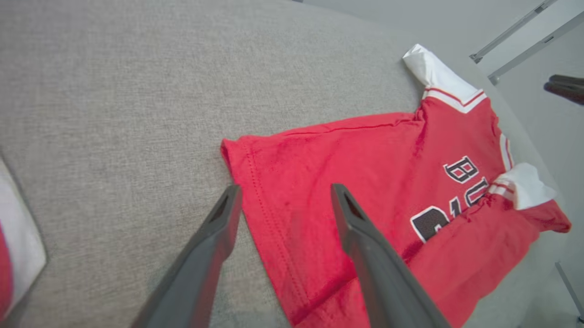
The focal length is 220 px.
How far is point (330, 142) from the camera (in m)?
0.19
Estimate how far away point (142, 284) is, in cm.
11.2
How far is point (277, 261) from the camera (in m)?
0.14
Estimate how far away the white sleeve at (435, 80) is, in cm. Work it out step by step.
Actual size ≈ 12.3 cm
Endpoints: (403, 56), (472, 108)
Size in pixels = √((472 - 403)² + (108 - 56)²) = 86 px
Distance = focal length × actual size / size in pixels = 220 × 12.3 / 86 = 31.5 cm
